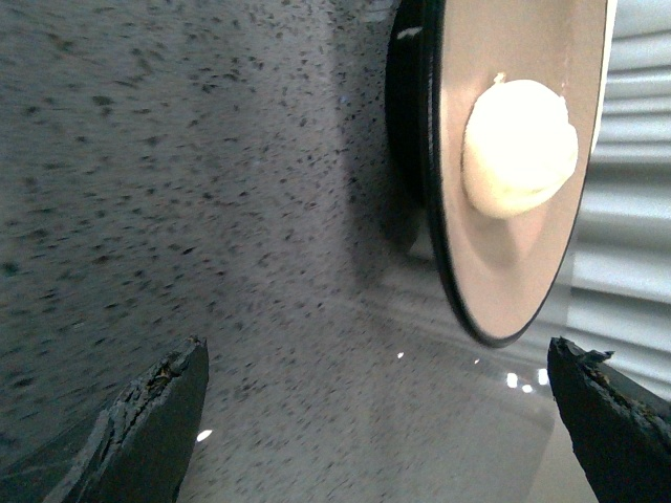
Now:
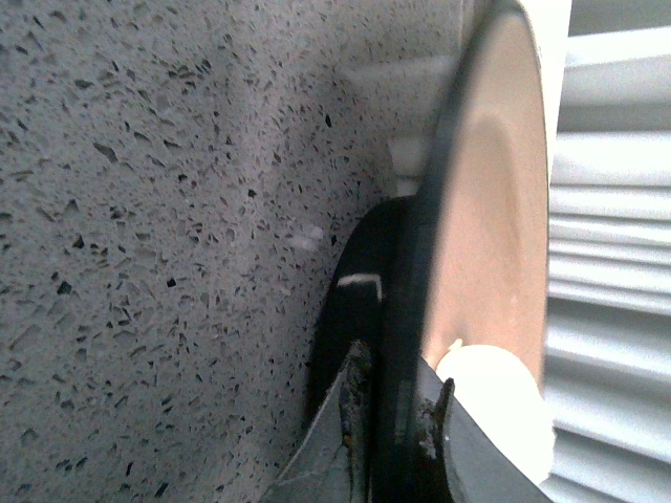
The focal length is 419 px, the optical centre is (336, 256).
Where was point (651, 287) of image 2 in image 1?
out of view
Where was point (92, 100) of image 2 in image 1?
out of view
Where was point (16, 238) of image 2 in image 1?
out of view
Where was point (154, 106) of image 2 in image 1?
out of view
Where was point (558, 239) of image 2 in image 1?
[632, 98]
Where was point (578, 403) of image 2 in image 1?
[649, 271]
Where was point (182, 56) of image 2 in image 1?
out of view
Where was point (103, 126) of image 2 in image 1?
out of view
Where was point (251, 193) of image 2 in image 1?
out of view
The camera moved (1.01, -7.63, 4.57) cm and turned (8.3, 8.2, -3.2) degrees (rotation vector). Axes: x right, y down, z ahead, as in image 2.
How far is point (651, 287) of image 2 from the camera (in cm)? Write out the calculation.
Same point in image 1: out of view, so can't triangulate
Depth ≈ 48.8 cm
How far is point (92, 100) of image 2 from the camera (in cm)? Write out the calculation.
Same point in image 1: out of view, so can't triangulate
Depth ≈ 6.9 cm
